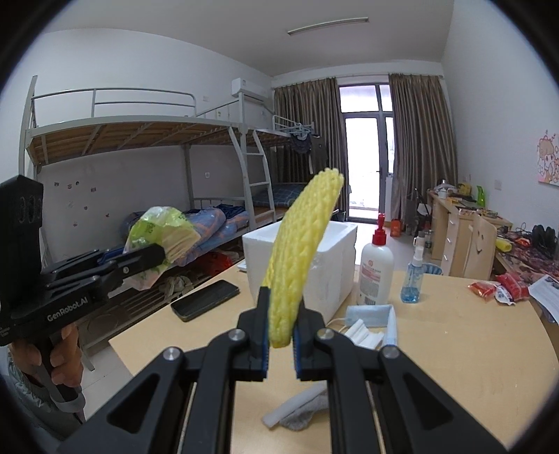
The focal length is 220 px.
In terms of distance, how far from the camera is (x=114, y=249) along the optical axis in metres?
0.151

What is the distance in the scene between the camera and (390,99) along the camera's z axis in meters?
2.792

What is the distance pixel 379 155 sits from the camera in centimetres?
325.5

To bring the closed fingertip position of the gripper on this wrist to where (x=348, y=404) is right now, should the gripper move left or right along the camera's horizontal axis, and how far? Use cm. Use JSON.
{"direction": "right", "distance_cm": 1.8}

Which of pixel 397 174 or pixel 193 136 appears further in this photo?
pixel 397 174

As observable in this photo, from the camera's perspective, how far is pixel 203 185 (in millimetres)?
2770

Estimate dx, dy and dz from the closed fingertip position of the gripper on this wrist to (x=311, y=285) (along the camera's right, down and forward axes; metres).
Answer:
(0.049, 0.040, 0.205)

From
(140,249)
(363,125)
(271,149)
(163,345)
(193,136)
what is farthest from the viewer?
(271,149)

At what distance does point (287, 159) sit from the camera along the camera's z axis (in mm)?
3993

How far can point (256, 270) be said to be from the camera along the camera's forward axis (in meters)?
0.402

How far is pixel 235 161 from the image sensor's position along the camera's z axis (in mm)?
3238

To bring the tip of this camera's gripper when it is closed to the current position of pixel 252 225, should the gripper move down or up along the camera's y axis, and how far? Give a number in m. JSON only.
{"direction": "up", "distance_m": 0.150}

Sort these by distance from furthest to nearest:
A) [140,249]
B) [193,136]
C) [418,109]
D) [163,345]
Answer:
1. [418,109]
2. [193,136]
3. [163,345]
4. [140,249]

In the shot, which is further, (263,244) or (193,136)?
(193,136)

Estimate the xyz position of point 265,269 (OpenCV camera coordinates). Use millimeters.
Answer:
(-27, 58, 387)

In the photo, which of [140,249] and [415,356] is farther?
[415,356]

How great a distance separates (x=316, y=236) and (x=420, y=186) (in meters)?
3.680

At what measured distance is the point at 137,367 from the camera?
258 millimetres

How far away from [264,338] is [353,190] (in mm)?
3998

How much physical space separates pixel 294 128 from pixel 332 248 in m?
2.958

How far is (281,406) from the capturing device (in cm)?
20.7

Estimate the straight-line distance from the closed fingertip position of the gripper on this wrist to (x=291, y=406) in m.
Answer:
0.187

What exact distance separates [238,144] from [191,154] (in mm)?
1130

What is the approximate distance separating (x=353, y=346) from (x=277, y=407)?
0.733ft

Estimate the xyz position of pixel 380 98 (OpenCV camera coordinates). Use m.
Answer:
(1.771, -2.462, 2.880)

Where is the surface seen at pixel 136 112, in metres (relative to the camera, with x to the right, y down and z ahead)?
(-1.653, -1.435, 1.729)

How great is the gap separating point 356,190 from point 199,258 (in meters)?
2.987
